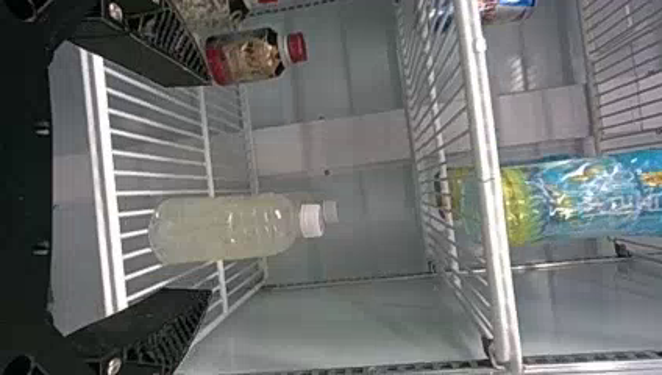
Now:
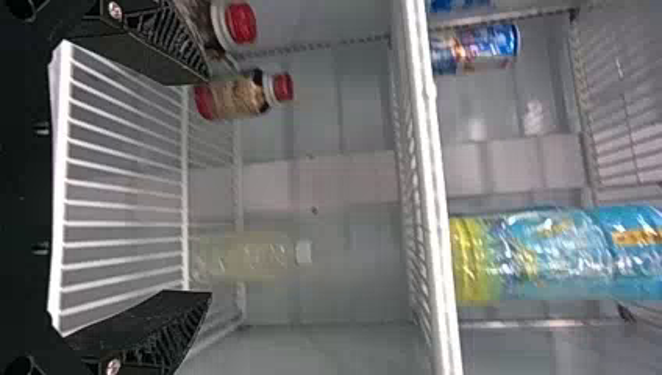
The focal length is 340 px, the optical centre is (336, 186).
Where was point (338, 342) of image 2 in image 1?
[363, 294]
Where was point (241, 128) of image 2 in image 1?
[248, 91]
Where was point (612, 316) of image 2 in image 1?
[610, 255]
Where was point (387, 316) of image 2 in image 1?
[404, 268]
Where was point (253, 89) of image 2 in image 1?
[268, 50]
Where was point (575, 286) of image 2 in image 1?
[605, 224]
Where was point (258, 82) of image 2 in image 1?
[272, 42]
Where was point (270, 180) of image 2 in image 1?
[282, 144]
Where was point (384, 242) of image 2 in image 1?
[397, 199]
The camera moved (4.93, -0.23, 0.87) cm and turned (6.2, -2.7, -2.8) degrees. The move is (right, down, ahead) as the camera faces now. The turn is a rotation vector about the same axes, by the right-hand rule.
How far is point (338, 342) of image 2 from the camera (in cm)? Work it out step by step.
In image 1: (363, 294)
Lens distortion: small
With the camera's turn undone = (363, 294) rotated by (-6.2, 2.7, 2.8) degrees = (374, 338)
Parallax in x = 374 − 338 = 36 px
Pixels from centre = 374 − 336 = 38 px
Depth = (focal length × move right − pixels from centre × move ahead) ÷ parallax = (340 × 4.93 − 38 × 0.87) ÷ 36 = (1676.2 − 33.06) ÷ 36 = 1643.14 ÷ 36 = 45.6 cm
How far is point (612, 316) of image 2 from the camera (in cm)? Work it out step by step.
In image 1: (610, 255)
Lens distortion: small
With the camera's turn undone = (610, 255) rotated by (-6.2, 2.7, 2.8) degrees = (642, 313)
Parallax in x = 642 − 612 = 30 px
Pixels from centre = 642 − 336 = 306 px
Depth = (focal length × move right − pixels from centre × move ahead) ÷ parallax = (340 × 4.93 − 306 × 0.87) ÷ 30 = (1676.2 − 266.22) ÷ 30 = 1409.98 ÷ 30 = 47.0 cm
